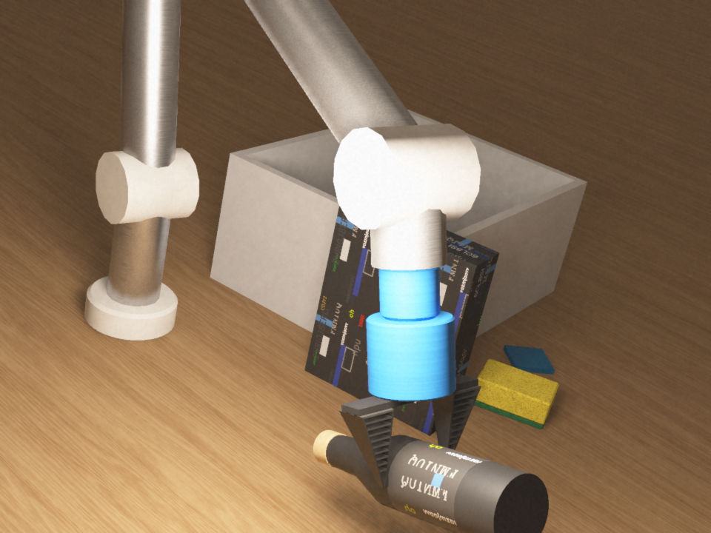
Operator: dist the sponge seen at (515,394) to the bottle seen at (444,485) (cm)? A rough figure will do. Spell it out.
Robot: Forty-two centimetres.
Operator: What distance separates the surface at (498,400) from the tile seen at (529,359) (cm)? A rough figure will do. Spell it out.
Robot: Fourteen centimetres.
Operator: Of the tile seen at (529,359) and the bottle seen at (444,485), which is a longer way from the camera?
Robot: The tile.
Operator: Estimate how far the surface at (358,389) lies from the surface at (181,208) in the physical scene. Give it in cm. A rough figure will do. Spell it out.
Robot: Twenty-eight centimetres.
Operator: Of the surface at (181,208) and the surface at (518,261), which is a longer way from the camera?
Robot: The surface at (518,261).
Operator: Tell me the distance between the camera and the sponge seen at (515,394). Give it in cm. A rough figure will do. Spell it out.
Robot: One hundred twenty-four centimetres.
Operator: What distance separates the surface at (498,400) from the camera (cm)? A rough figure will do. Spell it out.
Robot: One hundred twenty-five centimetres.
